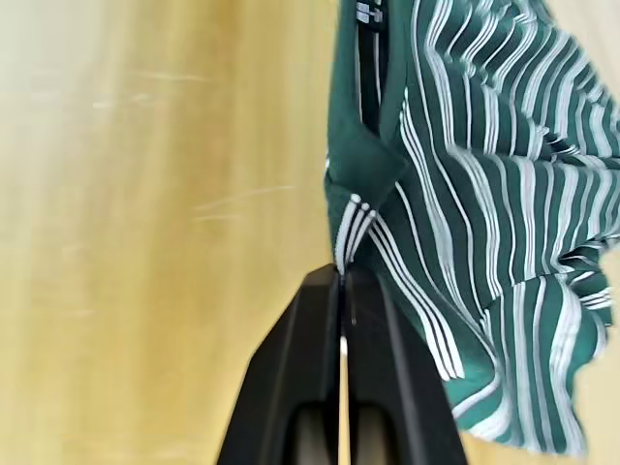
more remote of the spot at 579,230 and the spot at 543,331:
the spot at 579,230
closer to viewer the spot at 298,299 vs the spot at 501,314:
the spot at 298,299
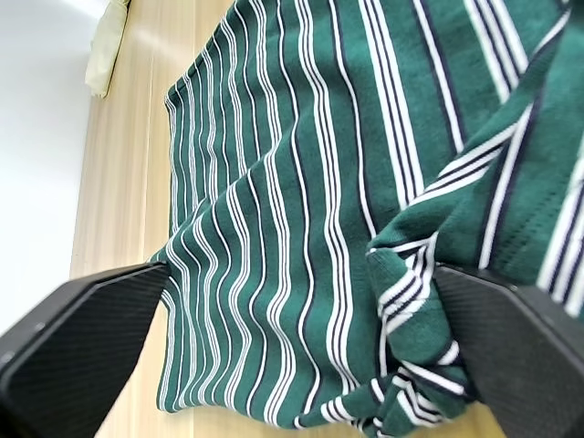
more remote of the spot at 466,330 and the spot at 428,295:
the spot at 428,295
closer to viewer the spot at 247,179 vs the spot at 505,245:
the spot at 505,245
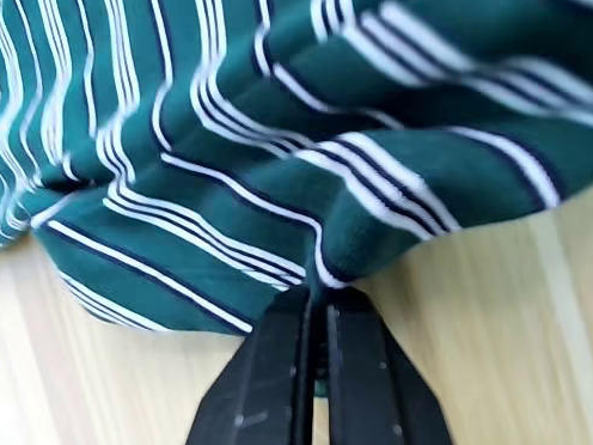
closer to viewer the spot at 347,140 vs the spot at 167,28:
the spot at 347,140
